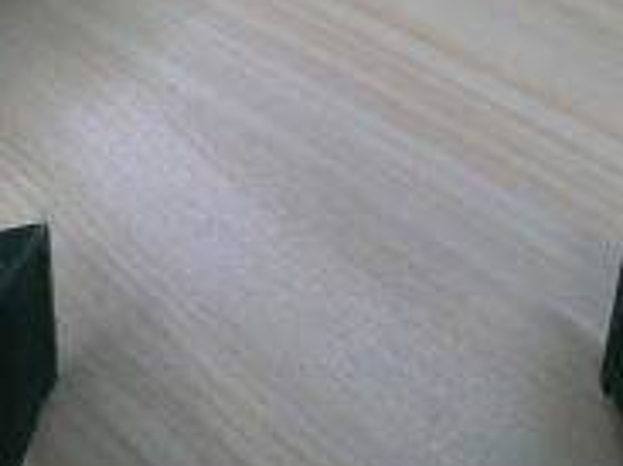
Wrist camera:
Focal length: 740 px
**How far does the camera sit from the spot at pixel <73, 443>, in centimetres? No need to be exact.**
Its depth is about 10cm.

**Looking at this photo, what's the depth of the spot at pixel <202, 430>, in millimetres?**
The camera is 102mm from the spot at pixel <202, 430>.

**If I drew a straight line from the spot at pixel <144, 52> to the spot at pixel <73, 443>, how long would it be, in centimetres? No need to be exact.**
Just about 7cm.

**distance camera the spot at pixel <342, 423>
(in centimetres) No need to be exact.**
Somewhere near 10cm.

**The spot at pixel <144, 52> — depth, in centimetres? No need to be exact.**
I'd say 13cm.

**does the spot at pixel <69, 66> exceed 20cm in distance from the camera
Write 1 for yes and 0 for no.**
0

